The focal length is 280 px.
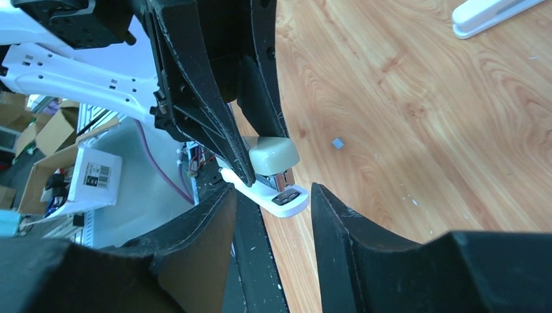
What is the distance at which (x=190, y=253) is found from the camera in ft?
0.232

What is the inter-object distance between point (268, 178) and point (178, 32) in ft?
0.338

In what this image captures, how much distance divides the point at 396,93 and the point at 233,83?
0.917 ft

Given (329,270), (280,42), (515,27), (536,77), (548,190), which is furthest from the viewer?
(280,42)

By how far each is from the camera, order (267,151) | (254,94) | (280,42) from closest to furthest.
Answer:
(267,151) < (254,94) < (280,42)

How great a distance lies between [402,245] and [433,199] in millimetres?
314

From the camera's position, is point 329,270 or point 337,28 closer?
point 329,270

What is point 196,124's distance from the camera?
0.693 ft

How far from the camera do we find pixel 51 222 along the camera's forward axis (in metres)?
0.772

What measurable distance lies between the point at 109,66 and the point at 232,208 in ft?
2.265

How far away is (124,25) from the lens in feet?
0.819

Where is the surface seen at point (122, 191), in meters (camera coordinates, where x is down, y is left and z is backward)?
(0.088, 0.368, -0.676)

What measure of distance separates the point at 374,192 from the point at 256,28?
10.96 inches

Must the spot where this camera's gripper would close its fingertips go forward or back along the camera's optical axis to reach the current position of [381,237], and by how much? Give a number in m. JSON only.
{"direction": "back", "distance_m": 0.074}

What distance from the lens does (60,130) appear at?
102.49 inches

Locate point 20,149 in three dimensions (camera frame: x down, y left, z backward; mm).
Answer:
(-69, 2904, -3174)

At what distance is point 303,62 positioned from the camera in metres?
0.513

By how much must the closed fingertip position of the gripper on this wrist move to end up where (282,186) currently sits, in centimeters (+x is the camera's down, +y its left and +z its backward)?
(0.3, -1.2, -4.3)

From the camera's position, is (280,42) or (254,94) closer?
(254,94)

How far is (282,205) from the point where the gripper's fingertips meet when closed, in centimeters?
4.4

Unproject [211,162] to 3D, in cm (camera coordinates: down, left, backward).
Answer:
(1.4, 12.1, -54.4)

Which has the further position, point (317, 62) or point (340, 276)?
point (317, 62)

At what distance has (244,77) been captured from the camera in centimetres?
21.0

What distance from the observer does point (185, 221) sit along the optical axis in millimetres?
91

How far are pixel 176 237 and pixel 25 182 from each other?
4018 mm

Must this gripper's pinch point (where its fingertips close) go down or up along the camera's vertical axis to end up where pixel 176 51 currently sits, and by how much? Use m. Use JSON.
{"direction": "up", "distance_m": 0.074}

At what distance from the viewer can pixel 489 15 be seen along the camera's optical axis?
34.5cm
